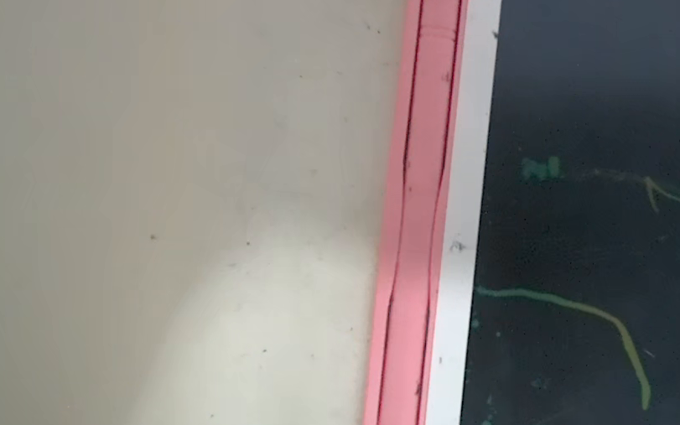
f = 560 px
Does the spot at pixel (437, 21) lie beyond 3 in of the camera? Yep
Does the spot at pixel (288, 355) lie beyond 10 in of the camera? Nope
Does the spot at pixel (196, 422) lie beyond 4 in of the camera? Yep
Does the spot at pixel (402, 274) lie beyond 6.9 in of the camera? Nope
